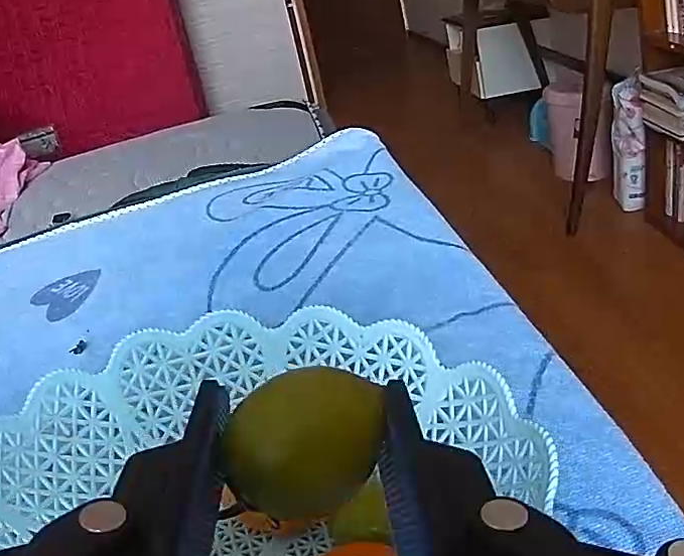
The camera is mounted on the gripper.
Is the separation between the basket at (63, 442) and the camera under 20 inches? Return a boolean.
True

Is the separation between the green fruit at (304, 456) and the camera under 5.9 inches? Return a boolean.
True

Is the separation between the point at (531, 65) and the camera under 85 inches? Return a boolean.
False

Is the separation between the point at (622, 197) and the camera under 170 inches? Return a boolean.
True

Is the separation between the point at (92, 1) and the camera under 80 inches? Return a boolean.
False

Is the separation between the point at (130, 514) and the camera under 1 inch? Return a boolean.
False

